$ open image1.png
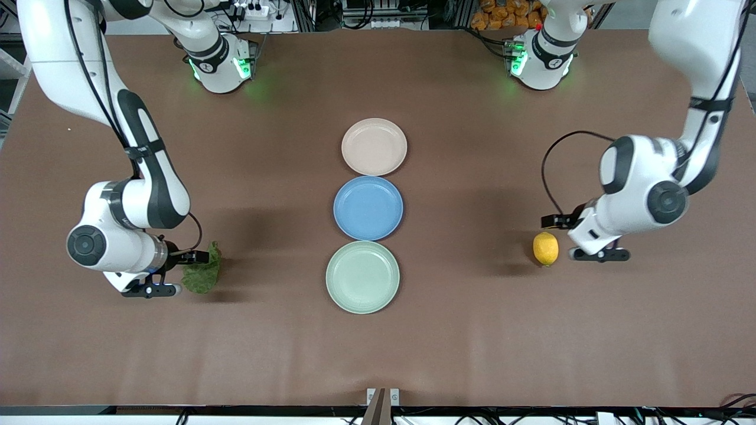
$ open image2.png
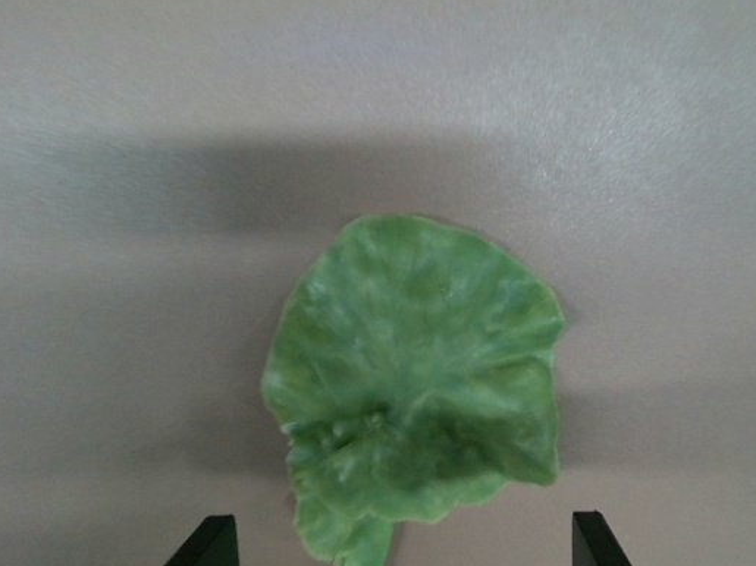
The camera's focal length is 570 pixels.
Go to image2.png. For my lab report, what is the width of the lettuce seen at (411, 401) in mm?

117

